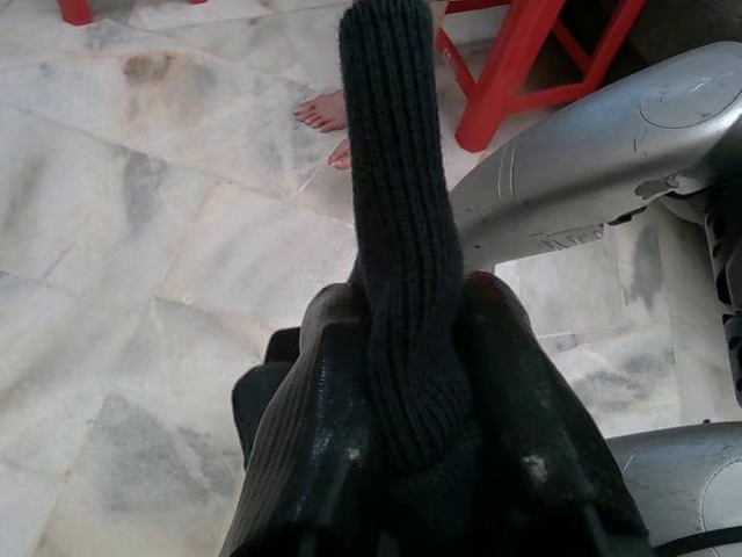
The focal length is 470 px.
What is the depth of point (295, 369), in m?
0.066
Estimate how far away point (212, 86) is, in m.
1.028
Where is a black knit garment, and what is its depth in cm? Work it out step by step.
Pixel: (408, 269)
Opposite edges: (358, 240), (454, 231)
Apparent size = √((454 − 358)² + (240 − 231)²) = 96 px
Physical size ≈ 1.3 cm
Distance = focal length × physical size / apparent size = 470 × 1.3 / 96 = 6.4 cm
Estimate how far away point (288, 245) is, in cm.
90.1
